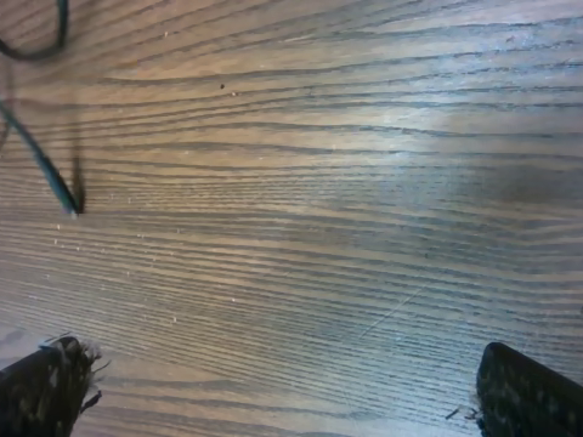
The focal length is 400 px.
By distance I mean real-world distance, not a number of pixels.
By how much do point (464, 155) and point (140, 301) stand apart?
185 millimetres

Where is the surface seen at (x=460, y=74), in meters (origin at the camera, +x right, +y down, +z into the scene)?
(0.060, -0.051, 0.139)

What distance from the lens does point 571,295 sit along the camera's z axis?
0.137 m

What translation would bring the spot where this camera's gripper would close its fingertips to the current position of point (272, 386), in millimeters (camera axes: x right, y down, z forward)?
(-9, 50, 103)

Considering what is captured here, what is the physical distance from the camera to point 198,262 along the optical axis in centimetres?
20.3

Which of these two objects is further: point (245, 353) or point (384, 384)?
point (245, 353)

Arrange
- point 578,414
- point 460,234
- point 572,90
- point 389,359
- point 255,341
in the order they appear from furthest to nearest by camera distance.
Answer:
point 255,341, point 389,359, point 460,234, point 572,90, point 578,414

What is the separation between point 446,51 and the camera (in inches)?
5.48

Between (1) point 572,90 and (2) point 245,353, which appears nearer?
(1) point 572,90

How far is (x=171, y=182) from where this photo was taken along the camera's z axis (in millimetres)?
200

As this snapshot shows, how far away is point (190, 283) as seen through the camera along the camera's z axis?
0.208 m

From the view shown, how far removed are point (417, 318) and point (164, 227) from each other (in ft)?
0.433

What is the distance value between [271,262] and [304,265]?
17 mm

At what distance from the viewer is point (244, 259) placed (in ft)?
0.625

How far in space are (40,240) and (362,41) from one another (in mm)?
231

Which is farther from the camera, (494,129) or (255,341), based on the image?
(255,341)

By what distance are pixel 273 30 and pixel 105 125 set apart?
0.109m

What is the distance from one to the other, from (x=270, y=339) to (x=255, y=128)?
101 millimetres

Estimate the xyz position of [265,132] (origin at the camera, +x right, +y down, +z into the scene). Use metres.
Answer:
(-0.012, -0.038, 0.174)

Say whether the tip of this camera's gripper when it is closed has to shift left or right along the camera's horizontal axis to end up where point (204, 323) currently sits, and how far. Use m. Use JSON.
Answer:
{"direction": "left", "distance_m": 0.045}

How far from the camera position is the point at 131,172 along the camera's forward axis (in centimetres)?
21.0

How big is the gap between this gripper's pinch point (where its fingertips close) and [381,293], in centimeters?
8.1

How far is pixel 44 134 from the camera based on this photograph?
0.233 meters

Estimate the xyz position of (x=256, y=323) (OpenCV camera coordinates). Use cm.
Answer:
(-1.7, 5.2, 19.5)

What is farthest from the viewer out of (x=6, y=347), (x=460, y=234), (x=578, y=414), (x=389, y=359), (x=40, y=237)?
(x=6, y=347)

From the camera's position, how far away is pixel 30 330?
277 millimetres

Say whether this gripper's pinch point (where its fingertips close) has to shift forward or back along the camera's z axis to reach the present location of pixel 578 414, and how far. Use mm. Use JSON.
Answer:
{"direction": "back", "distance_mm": 30}
